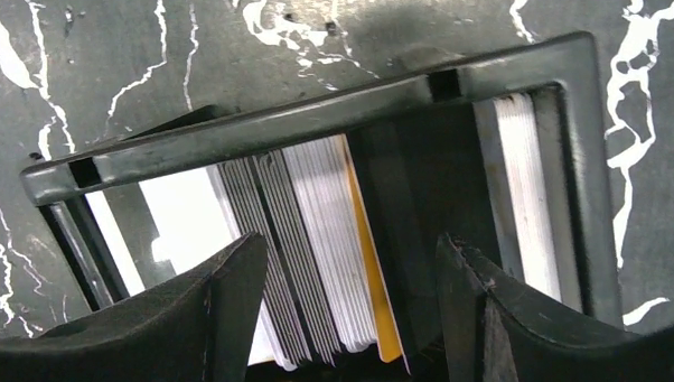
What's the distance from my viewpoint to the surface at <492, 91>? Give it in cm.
around 10.4 cm

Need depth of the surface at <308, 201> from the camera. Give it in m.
around 0.162 m

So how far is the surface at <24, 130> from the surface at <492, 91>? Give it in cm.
around 18.9 cm

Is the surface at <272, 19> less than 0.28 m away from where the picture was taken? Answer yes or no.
yes

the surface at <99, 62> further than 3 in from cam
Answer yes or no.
yes

